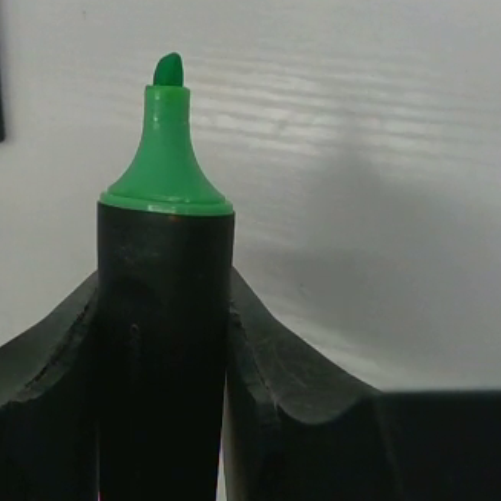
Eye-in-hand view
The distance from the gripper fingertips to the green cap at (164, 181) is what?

About 4.6 cm.

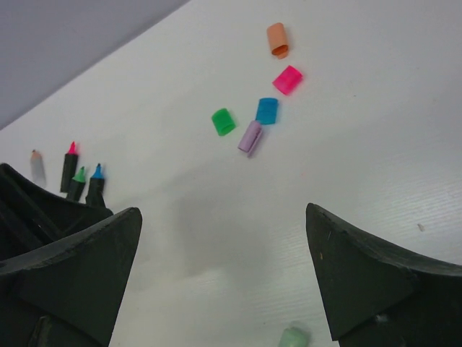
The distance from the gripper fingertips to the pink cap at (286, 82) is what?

About 25.4 cm.

